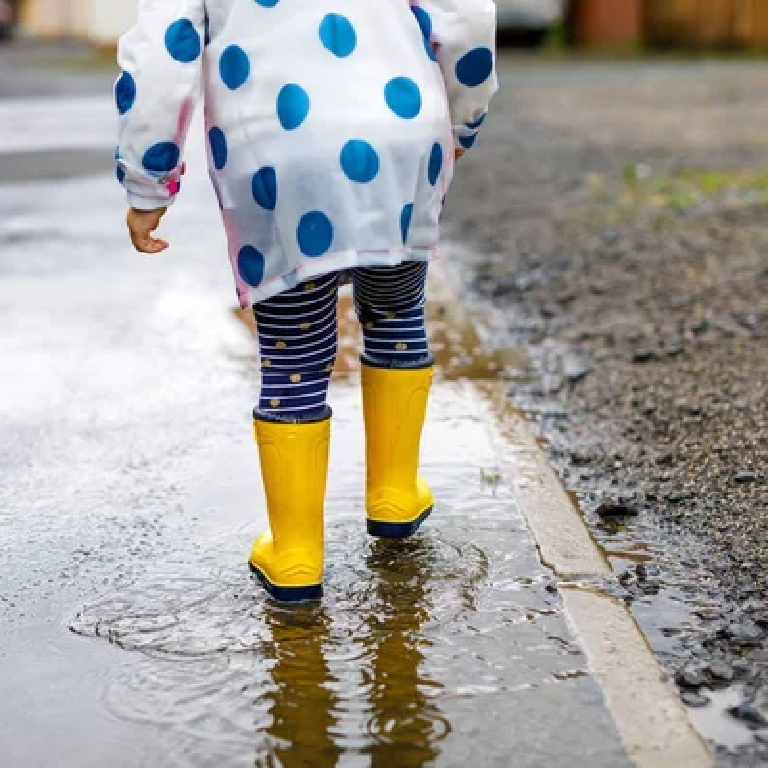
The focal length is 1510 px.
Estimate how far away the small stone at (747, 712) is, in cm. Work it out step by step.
Edge pixels: (728, 708), (766, 724)
Physical span ≈ 7.3 cm
Apparent span = sqrt((766 - 728)^2 + (724 - 708)^2) = 41 px
Depth = focal length * physical span / apparent span = 1510 * 7.3 / 41 = 268.9 cm
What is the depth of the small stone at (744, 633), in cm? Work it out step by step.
Edge pixels: (726, 634), (762, 631)
Physical span ≈ 7.1 cm
Apparent span = sqrt((762 - 726)^2 + (634 - 631)^2) = 36 px
Depth = focal length * physical span / apparent span = 1510 * 7.1 / 36 = 297.8 cm
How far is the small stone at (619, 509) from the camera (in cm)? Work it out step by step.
Edge pixels: (595, 509), (638, 510)
Physical span ≈ 10.5 cm
Apparent span = sqrt((638 - 595)^2 + (510 - 509)^2) = 43 px
Depth = focal length * physical span / apparent span = 1510 * 10.5 / 43 = 368.7 cm
